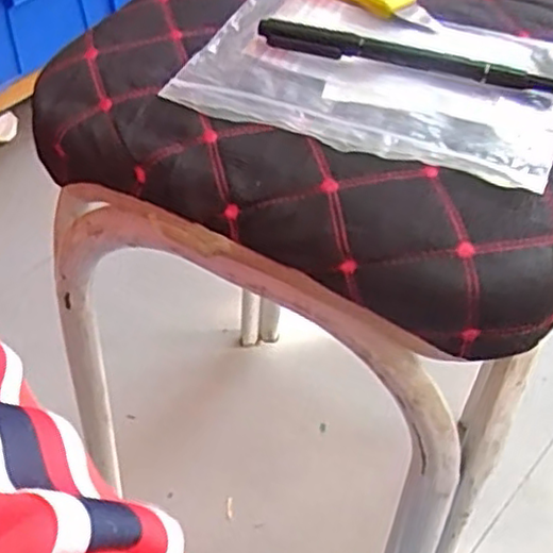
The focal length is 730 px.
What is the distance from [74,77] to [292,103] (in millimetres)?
109

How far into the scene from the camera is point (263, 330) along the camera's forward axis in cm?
80.6

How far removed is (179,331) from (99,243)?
1.595ft

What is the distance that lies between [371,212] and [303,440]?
0.522 meters

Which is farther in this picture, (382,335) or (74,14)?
(74,14)

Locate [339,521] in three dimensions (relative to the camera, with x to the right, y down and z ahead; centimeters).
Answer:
(6.5, 25.3, 75.3)

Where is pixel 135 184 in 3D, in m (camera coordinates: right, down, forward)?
(-0.062, -0.041, 0.324)

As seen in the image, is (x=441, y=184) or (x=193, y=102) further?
(x=193, y=102)

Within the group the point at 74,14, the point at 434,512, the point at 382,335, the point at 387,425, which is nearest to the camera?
the point at 382,335

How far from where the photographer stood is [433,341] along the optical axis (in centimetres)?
29.5

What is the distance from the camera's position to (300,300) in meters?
0.318

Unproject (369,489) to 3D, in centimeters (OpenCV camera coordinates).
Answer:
(9.4, 21.6, 74.1)

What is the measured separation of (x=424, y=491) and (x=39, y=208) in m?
0.978

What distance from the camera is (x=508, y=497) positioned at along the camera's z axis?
69.7 centimetres

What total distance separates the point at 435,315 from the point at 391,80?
0.116m

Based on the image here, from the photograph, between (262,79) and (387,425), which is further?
(387,425)

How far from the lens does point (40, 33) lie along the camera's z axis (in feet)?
3.089

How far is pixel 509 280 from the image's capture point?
277 mm

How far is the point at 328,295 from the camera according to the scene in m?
0.302

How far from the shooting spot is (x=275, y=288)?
32.0 cm

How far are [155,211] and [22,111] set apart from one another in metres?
0.869

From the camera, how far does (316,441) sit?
76.1 centimetres

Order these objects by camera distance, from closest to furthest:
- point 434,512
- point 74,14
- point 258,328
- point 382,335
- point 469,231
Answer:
point 469,231
point 382,335
point 434,512
point 258,328
point 74,14
